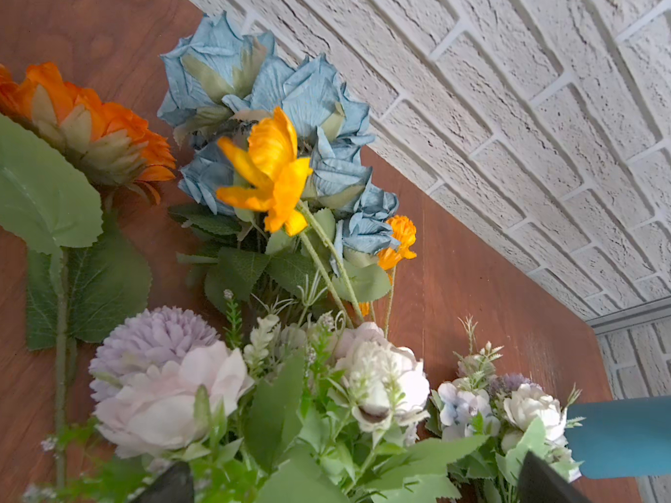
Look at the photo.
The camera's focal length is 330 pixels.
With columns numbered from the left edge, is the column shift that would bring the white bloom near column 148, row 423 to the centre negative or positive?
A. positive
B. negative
A
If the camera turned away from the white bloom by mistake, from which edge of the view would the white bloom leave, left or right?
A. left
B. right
A
